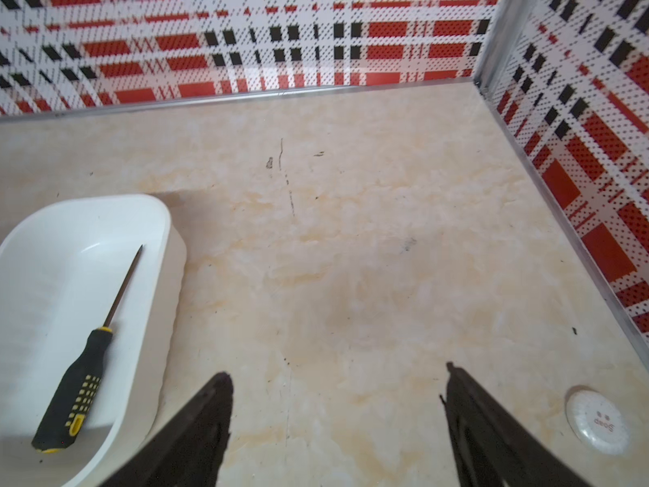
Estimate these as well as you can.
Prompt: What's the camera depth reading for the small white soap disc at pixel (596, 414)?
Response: 23.7 cm

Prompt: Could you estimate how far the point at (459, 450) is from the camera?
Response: 7.8 cm

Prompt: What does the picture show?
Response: A black and yellow screwdriver lies in a white tray on a beige marbled surface, with a round white disc at the right and red, black and white patterned panels behind.

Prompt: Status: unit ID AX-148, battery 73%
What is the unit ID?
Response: The unit ID is AX-148.

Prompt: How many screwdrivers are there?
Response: Just one.

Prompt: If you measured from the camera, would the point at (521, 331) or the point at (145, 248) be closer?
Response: The point at (521, 331)

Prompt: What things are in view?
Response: White tray, screwdriver, round white disc, patterned panels, gripper fingers.

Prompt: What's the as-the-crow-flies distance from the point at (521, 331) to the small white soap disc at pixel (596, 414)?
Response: 8.0 cm

